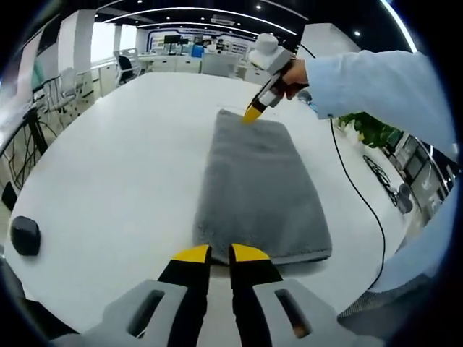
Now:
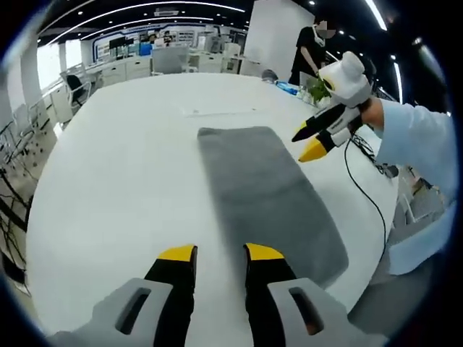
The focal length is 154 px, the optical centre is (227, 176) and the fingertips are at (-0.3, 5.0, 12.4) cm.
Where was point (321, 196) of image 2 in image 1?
[314, 183]
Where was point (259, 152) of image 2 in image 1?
[264, 136]
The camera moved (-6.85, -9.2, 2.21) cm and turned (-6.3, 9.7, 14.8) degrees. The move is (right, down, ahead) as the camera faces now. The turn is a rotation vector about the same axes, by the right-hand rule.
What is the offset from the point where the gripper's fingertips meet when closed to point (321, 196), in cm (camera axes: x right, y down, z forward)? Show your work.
Match in image 1: (314, 183)
Lens distortion: too large to triangulate
Depth by eye ~ 27.4 cm
Right of the camera ~ 19.6 cm
Down from the camera ~ 4.1 cm
From the fingertips = (right, down, depth) - fingertips = (19.6, 4.1, 27.4) - (-0.3, 5.0, 12.4) = (19.9, -0.9, 15.0) cm
Between the fingers? no
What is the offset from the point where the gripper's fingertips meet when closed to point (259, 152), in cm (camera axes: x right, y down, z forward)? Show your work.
Match in image 1: (264, 136)
Lens distortion: small
Corrected for the turn = (264, 136) rotated by (6.3, -9.7, -14.8) degrees = (225, 113)
Shift in y = 113 - 152 = -39 px
Pixels from centre = 113 - 176 = -63 px
Depth = (focal length * move down - pixels from centre * move ahead) / shift = (154 * (-9.2) - (-63) * 2.21) / (-39) = (-1416.8 - (-139.23)) / (-39) = -1277.57 / (-39) = 32.8 cm
Right of the camera ~ 7.0 cm
Down from the camera ~ -5.1 cm
From the fingertips = (right, down, depth) - fingertips = (7.0, -5.1, 32.8) - (-0.3, 5.0, 12.4) = (7.3, -10.1, 20.4) cm
Between the fingers? no
